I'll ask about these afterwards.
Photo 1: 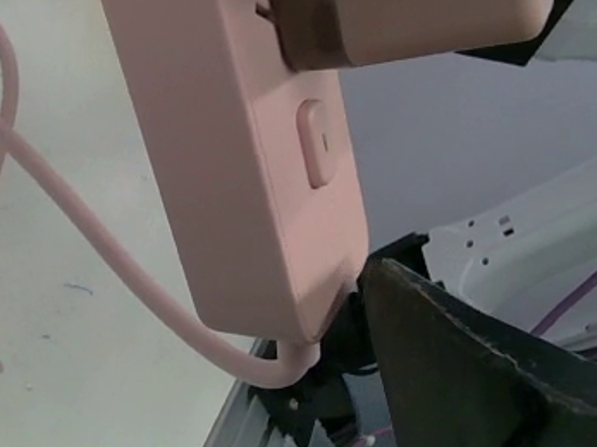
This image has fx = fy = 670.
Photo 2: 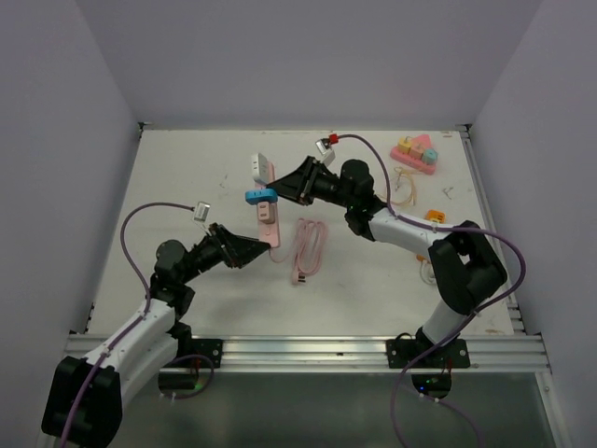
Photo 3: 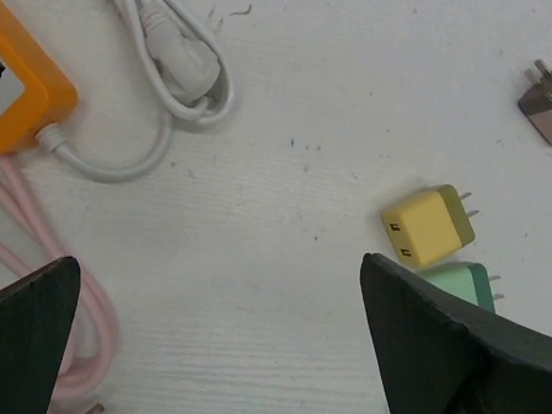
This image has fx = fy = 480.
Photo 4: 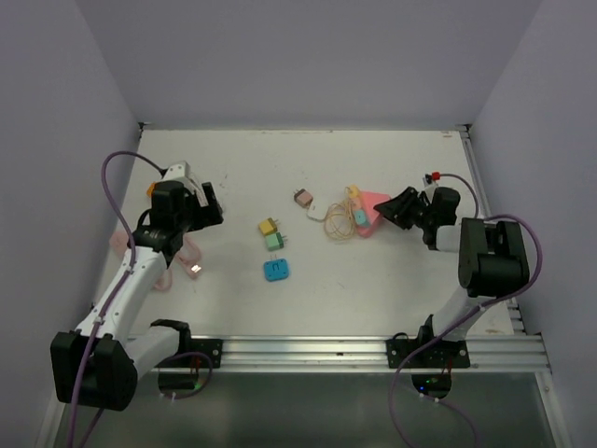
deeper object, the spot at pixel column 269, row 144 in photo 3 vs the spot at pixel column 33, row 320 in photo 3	the spot at pixel column 269, row 144 in photo 3
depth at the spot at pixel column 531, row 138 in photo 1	80.6 centimeters
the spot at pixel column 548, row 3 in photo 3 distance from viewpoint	37.4 centimeters
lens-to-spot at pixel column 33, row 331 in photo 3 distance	11.3 centimeters
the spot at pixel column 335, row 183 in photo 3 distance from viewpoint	31.7 centimeters
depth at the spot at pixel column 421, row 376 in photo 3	10.5 centimeters
